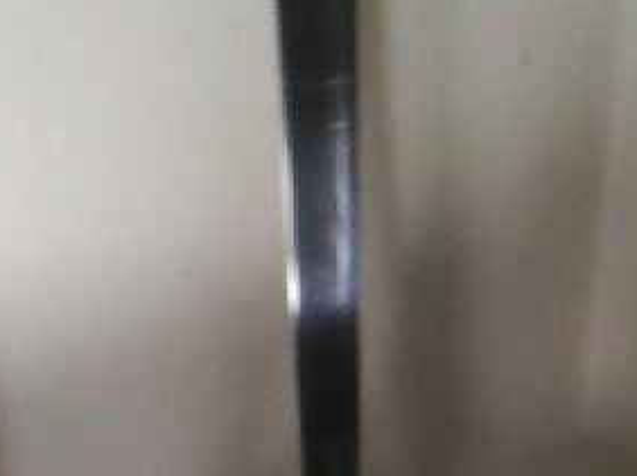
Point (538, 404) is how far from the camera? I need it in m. Depth: 0.120 m.
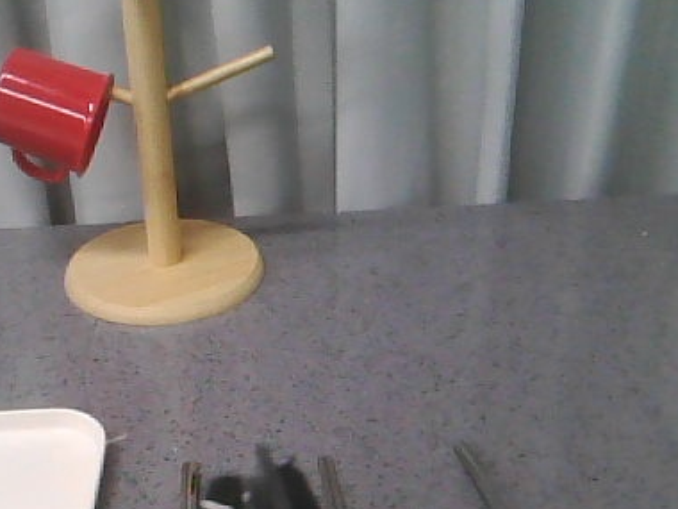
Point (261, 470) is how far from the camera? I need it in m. Depth: 0.448 m.
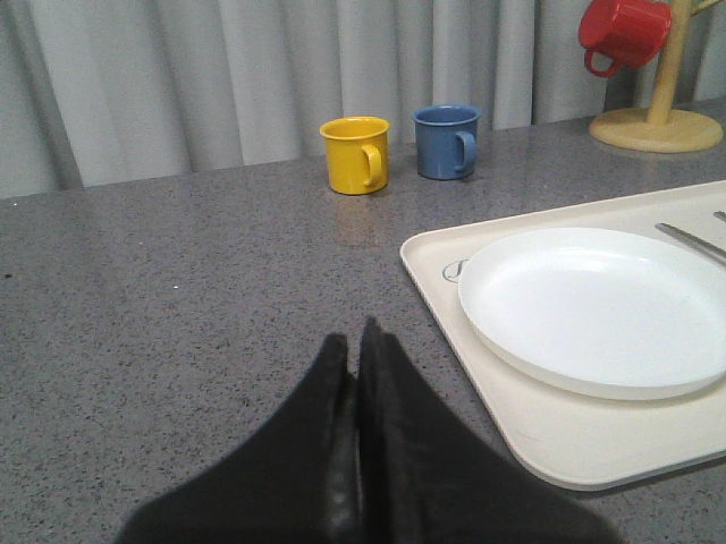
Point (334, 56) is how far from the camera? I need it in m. Depth: 0.699 m.
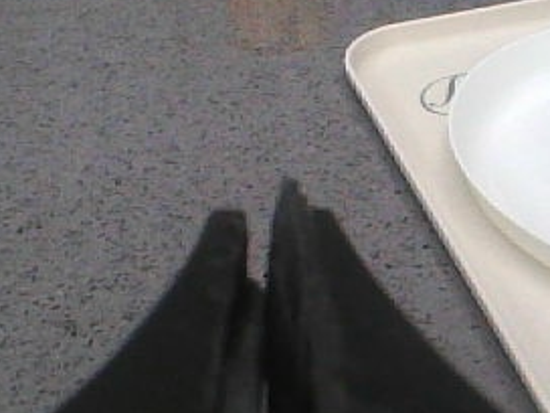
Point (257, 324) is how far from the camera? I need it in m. Depth: 0.111 m.
